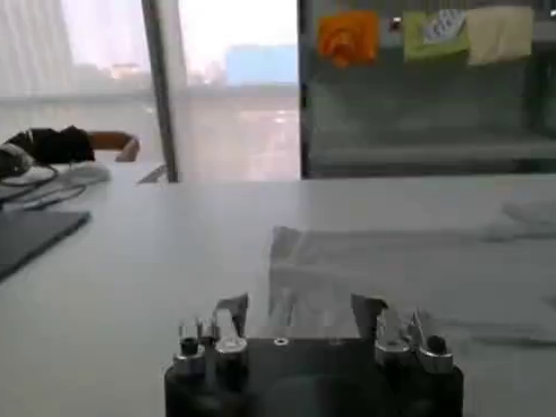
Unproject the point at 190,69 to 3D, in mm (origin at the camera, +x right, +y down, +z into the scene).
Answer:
(-430, -682, 1843)

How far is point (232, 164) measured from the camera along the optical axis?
1978 millimetres

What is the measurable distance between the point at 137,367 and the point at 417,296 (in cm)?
25.1

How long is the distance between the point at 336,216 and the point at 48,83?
199.8 centimetres

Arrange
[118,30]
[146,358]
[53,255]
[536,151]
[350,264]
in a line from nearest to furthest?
[146,358], [350,264], [53,255], [536,151], [118,30]

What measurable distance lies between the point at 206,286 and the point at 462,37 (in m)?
1.144

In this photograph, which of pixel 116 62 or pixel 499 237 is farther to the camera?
pixel 116 62

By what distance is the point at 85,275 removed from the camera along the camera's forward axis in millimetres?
419

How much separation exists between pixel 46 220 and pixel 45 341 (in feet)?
1.005

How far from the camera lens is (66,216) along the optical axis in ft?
1.890

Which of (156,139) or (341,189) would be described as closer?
(341,189)

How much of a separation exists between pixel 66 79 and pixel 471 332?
219.0 cm

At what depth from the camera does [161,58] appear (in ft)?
6.003

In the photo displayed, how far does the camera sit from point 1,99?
1986mm

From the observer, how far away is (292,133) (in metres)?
1.891

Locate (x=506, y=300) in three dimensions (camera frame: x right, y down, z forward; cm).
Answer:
(20.3, 8.2, 32.8)

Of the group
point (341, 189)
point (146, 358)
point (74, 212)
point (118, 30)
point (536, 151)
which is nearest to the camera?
point (146, 358)

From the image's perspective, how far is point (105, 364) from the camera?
288mm

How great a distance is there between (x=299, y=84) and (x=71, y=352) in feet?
3.300

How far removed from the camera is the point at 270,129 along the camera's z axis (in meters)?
1.898

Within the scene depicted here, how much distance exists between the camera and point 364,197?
2.074 feet

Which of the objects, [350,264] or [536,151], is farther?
[536,151]

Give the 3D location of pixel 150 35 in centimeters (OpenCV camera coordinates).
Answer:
(-61.1, -82.3, 178.3)
